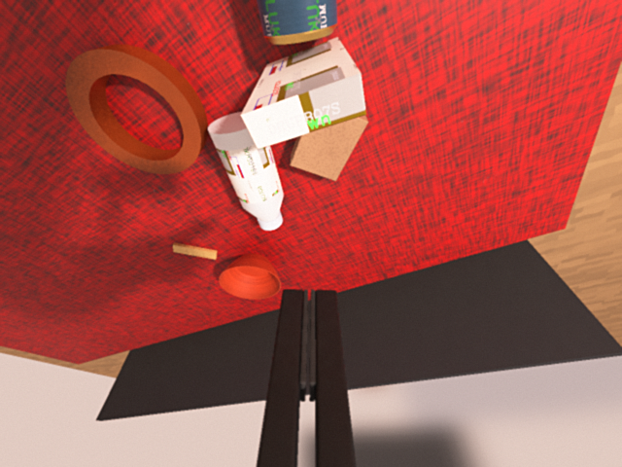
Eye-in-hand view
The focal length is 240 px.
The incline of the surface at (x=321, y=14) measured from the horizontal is 34 deg.
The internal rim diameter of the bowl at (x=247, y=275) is 9.5 cm.
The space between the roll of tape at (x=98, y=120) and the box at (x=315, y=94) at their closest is 7.3 cm.
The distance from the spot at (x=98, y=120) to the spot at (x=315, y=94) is 22.6 cm.
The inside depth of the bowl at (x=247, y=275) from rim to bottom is 3.5 cm.
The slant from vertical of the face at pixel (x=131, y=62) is 89 deg.
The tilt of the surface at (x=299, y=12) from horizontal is 4 deg.
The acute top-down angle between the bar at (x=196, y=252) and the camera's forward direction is 71 deg.
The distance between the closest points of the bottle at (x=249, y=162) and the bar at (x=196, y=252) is 12.2 cm.
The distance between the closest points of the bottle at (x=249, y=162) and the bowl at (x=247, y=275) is 7.6 cm.
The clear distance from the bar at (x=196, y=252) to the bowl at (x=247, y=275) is 2.8 cm.
